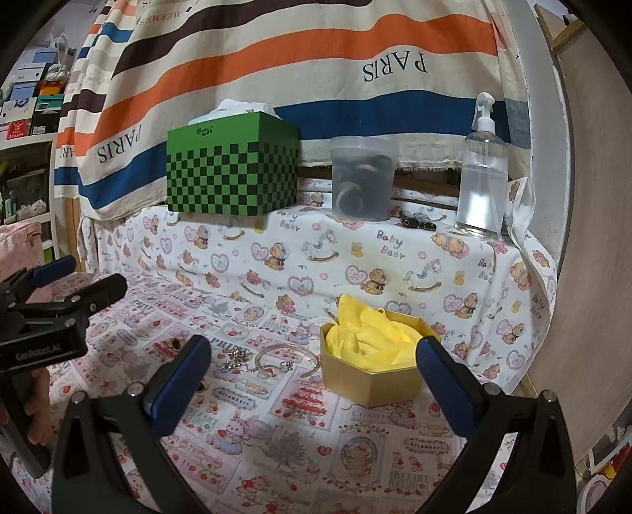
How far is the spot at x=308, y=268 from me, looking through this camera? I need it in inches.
12.4 inches

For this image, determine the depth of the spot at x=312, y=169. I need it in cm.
38.9 centimeters

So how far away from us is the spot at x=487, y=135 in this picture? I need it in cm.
22.2 centimeters

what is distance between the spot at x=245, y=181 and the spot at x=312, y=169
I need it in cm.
15.2 centimeters

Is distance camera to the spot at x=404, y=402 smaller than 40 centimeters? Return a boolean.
True

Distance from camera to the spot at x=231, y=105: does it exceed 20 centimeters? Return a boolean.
True

